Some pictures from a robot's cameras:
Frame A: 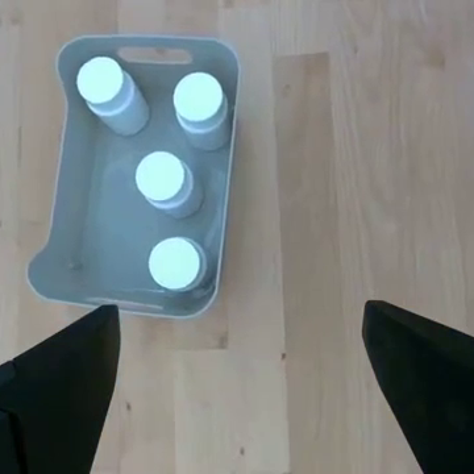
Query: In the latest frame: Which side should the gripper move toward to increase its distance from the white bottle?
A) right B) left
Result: A) right
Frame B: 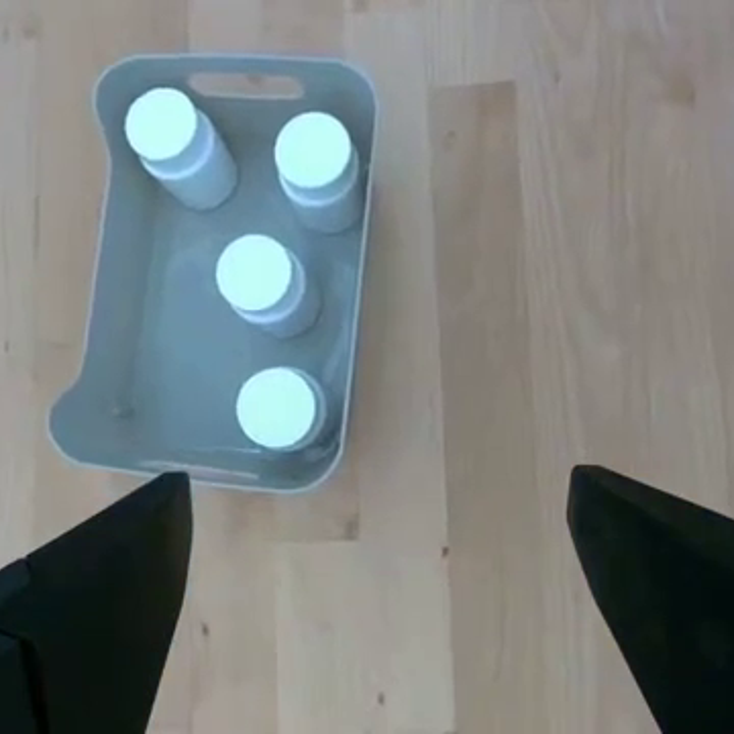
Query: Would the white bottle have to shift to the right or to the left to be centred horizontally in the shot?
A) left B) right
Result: B) right
